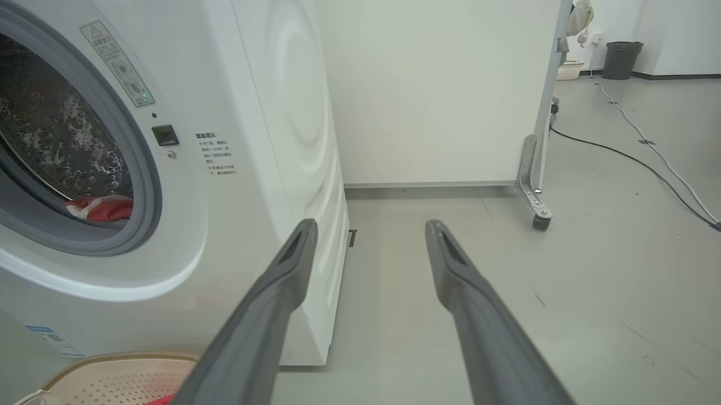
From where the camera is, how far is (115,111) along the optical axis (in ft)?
0.86

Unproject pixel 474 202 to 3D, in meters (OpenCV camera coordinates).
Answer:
(0.389, 0.008, 0.927)

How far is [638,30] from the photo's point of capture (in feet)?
6.96

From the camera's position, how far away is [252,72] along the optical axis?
269 mm

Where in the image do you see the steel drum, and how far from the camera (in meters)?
(67, 135), 0.530 meters

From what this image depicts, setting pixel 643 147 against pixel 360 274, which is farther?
pixel 643 147

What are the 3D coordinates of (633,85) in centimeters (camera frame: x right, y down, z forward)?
(206.3, -85.7, 197.8)

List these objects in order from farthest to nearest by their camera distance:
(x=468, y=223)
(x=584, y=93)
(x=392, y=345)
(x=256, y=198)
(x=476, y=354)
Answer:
(x=584, y=93)
(x=468, y=223)
(x=392, y=345)
(x=256, y=198)
(x=476, y=354)

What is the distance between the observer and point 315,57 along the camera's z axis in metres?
0.50

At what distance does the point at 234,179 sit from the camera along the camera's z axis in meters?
0.28

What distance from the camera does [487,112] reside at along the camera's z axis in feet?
2.53

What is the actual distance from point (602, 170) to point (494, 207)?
0.52 metres

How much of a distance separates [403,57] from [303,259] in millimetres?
751

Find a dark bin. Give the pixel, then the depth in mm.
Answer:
(622, 58), 2157 mm

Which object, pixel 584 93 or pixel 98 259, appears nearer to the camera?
pixel 98 259

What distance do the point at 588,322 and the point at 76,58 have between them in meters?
0.85

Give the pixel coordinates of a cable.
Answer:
[620, 152]

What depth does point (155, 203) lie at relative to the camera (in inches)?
12.78

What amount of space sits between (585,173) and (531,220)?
41.5cm

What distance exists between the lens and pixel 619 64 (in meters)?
2.18
